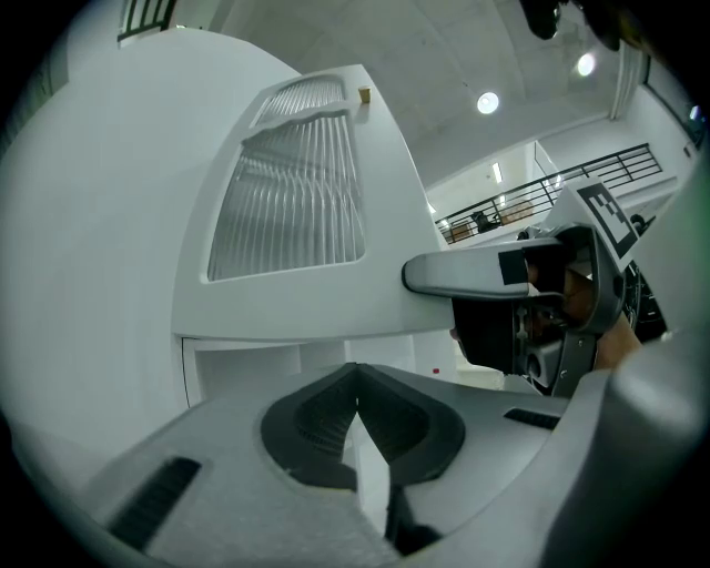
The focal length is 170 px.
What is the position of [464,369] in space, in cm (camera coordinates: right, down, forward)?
(94.8, 76.7, 121.6)

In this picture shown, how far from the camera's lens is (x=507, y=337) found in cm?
9.7

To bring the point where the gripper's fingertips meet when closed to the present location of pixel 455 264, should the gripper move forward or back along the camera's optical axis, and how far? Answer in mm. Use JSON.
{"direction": "back", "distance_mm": 25}

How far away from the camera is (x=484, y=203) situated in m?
3.69

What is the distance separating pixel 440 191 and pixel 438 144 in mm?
1333

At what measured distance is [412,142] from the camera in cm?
392.8

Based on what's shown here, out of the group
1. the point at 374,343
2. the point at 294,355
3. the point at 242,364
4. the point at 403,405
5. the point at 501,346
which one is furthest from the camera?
the point at 374,343

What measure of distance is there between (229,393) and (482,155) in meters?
5.83

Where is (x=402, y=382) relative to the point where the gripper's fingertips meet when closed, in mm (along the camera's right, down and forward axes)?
(16, -2, -32)

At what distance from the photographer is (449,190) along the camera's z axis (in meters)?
4.13

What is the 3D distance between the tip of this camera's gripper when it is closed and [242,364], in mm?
419

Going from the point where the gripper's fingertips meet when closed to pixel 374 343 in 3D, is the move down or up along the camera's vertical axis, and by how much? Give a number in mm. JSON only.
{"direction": "down", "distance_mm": 219}

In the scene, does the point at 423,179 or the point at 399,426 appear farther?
the point at 423,179

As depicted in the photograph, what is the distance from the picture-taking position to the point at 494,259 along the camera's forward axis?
0.07 metres

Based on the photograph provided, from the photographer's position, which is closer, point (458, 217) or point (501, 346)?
point (501, 346)

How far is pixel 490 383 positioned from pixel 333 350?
5.014 feet

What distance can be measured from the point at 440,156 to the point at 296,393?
5493 millimetres

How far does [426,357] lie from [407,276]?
0.92m

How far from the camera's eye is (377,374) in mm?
89

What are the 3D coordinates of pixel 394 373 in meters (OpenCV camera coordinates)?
(0.022, 0.053, 0.088)

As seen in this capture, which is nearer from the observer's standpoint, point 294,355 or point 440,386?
point 440,386

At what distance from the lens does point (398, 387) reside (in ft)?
0.24

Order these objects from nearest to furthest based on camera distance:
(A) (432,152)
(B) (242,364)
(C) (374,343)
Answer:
(B) (242,364)
(C) (374,343)
(A) (432,152)

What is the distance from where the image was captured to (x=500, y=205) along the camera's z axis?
3.41 meters

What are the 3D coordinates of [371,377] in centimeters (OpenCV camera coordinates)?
(0.9, 5.4, 8.7)

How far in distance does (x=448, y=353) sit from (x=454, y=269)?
898mm

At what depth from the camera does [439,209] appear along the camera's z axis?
4.73 m
